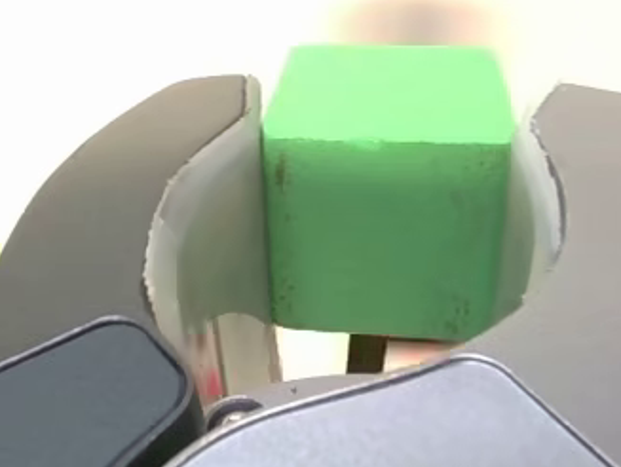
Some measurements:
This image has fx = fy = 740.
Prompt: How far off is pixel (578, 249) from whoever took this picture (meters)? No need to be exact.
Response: About 0.07 meters

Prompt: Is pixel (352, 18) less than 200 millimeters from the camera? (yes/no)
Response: No

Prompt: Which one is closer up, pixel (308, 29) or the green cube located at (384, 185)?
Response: The green cube located at (384, 185)

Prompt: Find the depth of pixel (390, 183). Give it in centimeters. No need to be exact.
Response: About 10 centimeters

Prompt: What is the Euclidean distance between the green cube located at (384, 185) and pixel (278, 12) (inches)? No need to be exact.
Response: About 7 inches

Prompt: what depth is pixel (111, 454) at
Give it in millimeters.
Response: About 63 millimeters

